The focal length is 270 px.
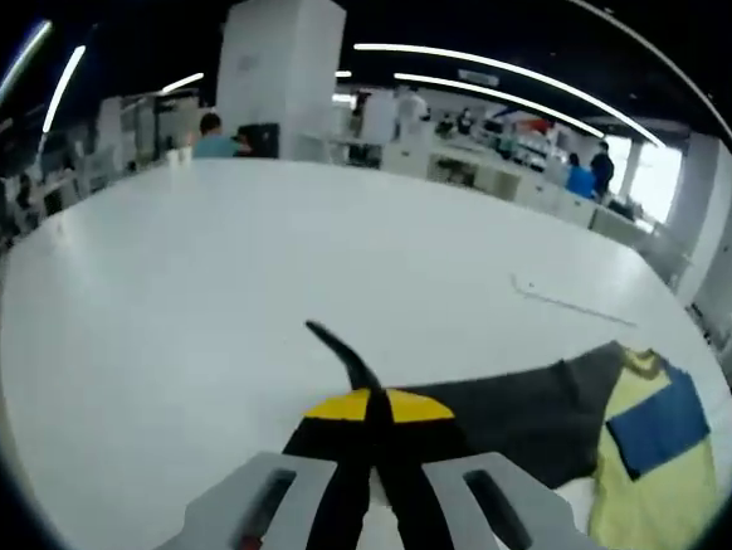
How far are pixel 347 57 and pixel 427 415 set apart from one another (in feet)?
22.505

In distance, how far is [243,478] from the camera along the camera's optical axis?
5.0 cm

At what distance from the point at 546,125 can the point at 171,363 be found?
730.5 centimetres

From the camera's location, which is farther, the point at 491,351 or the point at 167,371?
the point at 491,351

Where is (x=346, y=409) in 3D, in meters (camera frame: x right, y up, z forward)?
(-0.008, -0.050, 0.091)

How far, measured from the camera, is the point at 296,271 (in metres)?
0.353

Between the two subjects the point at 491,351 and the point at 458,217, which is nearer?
the point at 491,351

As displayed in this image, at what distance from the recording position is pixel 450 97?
5.085 metres

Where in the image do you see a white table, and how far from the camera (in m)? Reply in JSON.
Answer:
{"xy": [279, 259], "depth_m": 0.373}

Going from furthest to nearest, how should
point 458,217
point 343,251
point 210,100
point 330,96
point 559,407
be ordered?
point 330,96 > point 210,100 > point 458,217 > point 343,251 > point 559,407

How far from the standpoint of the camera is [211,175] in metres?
0.841

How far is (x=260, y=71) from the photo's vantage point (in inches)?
68.87

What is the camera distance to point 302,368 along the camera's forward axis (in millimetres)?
224

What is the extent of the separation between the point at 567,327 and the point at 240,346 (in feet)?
1.337

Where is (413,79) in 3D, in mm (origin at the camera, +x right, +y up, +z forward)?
(1029, 4483, 4885)

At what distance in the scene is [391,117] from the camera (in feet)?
6.212

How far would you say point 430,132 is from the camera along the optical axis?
1951 millimetres

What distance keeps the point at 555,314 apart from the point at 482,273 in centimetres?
13.3
